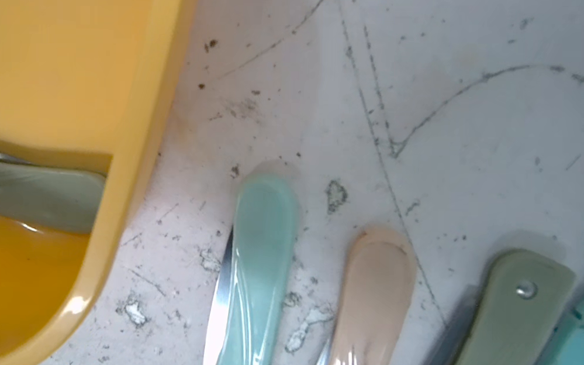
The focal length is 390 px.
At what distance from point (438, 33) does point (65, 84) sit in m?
0.129

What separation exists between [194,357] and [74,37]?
12.4cm

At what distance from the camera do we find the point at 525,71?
0.476 ft

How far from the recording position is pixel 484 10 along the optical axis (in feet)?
0.464

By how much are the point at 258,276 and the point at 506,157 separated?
90 mm

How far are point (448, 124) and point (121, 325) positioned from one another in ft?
0.456

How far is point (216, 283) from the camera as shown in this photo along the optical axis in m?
0.149

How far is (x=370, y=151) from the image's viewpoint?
145mm

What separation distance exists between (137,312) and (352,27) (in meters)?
0.126

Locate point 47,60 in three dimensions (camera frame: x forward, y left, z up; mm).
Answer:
(129, 90, 42)

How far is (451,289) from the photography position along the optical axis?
0.508 feet

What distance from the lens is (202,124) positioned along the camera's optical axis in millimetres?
140

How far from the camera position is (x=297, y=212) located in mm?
146

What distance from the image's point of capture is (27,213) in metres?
0.128

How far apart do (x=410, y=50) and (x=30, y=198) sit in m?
0.141

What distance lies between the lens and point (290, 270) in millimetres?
150

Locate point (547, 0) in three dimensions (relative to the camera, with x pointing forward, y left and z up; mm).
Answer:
(142, -76, 52)

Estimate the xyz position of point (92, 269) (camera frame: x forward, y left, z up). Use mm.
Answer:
(78, 43, -18)
